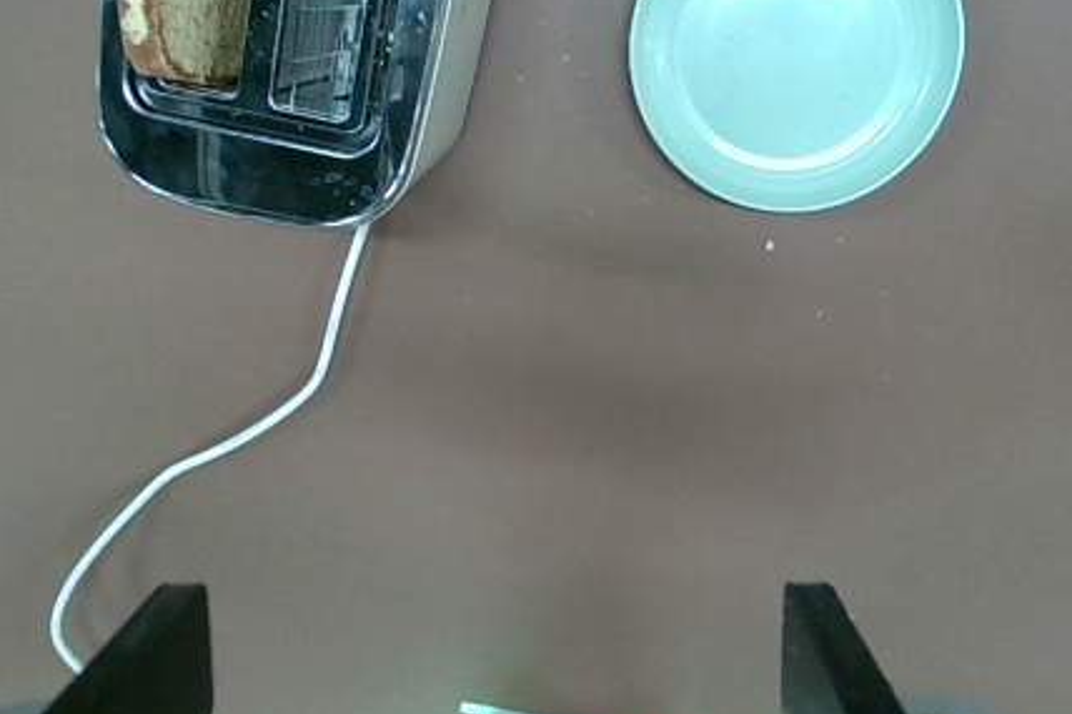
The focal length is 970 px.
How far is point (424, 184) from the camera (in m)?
0.633
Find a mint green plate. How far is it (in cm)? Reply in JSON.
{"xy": [800, 18], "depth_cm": 59.1}
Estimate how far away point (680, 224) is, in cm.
63.2
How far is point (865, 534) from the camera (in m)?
0.682
